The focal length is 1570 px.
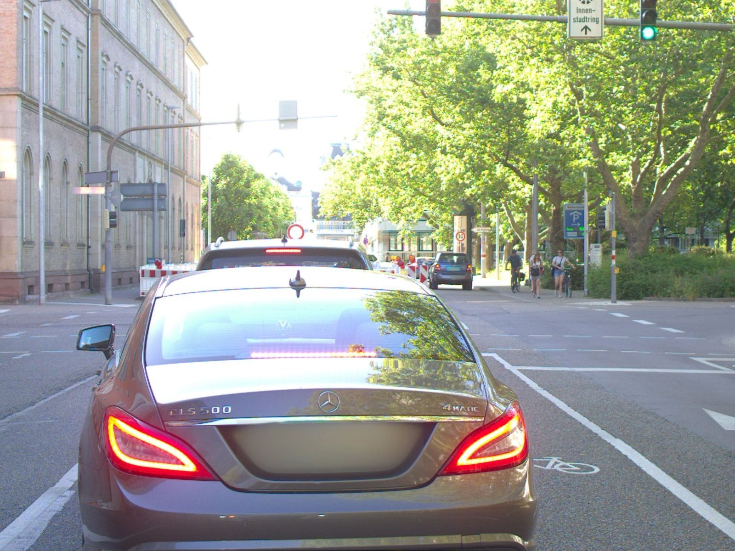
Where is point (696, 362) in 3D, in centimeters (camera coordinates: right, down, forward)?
(470, 123, 2257)

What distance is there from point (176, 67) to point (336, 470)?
72184mm

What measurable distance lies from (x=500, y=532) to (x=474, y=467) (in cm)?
26

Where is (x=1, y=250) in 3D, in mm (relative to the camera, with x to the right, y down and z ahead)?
(-10321, -714, 44292)

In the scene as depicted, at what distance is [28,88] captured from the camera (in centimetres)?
4408

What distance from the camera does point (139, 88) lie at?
63.6 meters

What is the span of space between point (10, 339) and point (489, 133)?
40947 millimetres

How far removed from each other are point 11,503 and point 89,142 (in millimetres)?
45216

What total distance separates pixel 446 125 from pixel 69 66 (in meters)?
26.4

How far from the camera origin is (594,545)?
8261 mm

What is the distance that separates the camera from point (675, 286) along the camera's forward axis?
5022 cm

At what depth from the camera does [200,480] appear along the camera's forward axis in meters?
5.64

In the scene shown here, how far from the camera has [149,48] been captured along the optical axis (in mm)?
66093

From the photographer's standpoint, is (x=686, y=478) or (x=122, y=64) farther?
(x=122, y=64)

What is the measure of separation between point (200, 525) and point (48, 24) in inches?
1693

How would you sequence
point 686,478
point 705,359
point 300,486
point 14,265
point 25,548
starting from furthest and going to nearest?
point 14,265
point 705,359
point 686,478
point 25,548
point 300,486

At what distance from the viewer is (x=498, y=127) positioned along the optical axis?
65604mm

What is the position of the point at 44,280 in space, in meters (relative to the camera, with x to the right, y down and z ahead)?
(-9.41, 0.15, 45.79)

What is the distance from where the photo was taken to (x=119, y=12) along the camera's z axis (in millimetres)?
59148

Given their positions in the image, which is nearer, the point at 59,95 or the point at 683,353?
the point at 683,353

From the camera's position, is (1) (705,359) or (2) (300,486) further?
(1) (705,359)

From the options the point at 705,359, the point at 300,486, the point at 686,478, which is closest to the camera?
the point at 300,486

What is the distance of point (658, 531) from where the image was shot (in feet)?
28.6
